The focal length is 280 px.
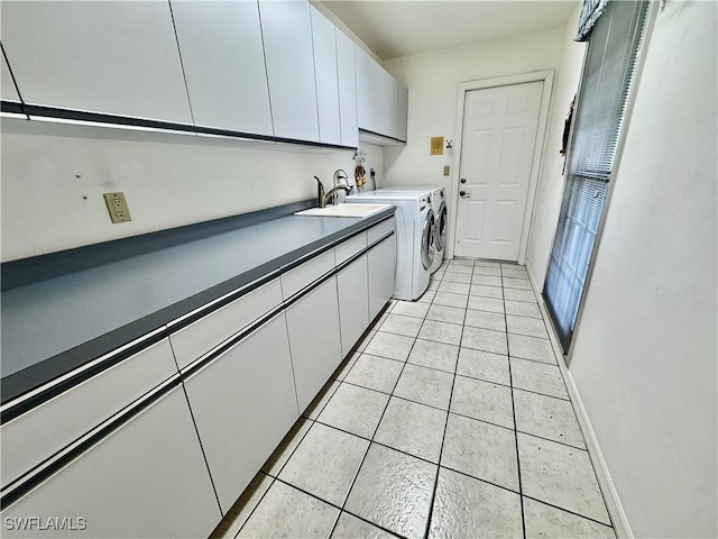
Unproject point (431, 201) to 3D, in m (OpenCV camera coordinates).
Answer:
(0.73, -0.68, 2.82)

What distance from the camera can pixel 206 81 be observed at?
42.5 inches

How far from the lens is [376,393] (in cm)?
163

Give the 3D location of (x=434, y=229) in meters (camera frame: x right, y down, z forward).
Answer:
(0.81, -0.43, 3.00)

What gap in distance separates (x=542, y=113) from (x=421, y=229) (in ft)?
6.59

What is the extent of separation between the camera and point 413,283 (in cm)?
263

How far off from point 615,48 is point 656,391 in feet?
5.49

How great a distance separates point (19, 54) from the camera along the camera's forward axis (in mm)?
671

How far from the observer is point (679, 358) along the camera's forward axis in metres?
0.77

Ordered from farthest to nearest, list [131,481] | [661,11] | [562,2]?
1. [562,2]
2. [661,11]
3. [131,481]

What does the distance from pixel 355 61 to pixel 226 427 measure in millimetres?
2471

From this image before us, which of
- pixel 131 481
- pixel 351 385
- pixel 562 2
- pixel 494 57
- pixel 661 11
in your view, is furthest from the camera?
pixel 494 57

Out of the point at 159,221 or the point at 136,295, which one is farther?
the point at 159,221

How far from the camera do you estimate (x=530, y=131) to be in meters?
3.14

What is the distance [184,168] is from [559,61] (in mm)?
3624

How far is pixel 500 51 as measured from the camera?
9.80ft

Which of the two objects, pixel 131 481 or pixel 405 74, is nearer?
pixel 131 481

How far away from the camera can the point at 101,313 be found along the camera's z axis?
2.23ft

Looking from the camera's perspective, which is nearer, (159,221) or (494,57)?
(159,221)

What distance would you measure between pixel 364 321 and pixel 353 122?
1532mm

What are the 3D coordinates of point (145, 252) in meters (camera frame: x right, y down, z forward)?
(-0.90, -0.07, 1.17)

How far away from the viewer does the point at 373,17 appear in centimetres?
246

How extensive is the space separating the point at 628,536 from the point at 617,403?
40 cm
